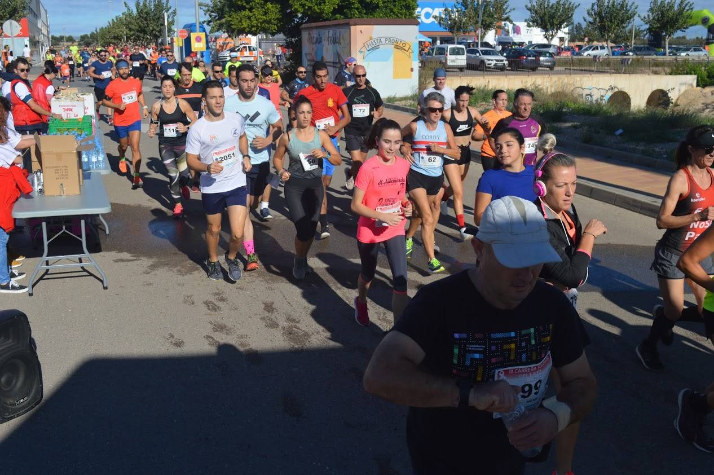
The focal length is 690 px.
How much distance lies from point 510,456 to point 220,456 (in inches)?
85.2

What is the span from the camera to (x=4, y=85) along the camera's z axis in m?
12.2

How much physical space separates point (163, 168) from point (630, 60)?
3662 centimetres

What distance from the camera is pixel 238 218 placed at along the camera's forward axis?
23.4 feet

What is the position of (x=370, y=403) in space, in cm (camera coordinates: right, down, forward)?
(10, 116, 480)

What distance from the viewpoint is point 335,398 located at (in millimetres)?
4855

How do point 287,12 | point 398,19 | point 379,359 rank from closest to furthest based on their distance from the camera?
point 379,359
point 398,19
point 287,12

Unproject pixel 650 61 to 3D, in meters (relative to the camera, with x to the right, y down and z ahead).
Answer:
(17.62, -10.54, 41.25)

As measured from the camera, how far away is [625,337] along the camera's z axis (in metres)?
6.03

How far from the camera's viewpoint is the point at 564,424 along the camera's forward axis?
2.38 metres

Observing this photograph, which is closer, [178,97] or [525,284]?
[525,284]

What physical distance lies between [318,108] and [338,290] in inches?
169

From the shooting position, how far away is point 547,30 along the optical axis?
242 ft

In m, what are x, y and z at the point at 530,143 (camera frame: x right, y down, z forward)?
(2.19, -1.18, 8.66)

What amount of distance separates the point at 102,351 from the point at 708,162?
4880 millimetres

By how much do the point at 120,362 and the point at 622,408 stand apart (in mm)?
3765

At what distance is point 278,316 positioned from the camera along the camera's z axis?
21.1 ft

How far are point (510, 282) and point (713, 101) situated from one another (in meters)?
32.6

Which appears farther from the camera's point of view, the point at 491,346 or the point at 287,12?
the point at 287,12

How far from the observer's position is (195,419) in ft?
14.9

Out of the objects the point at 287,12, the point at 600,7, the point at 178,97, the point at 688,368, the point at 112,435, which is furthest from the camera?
the point at 600,7

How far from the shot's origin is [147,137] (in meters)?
18.4
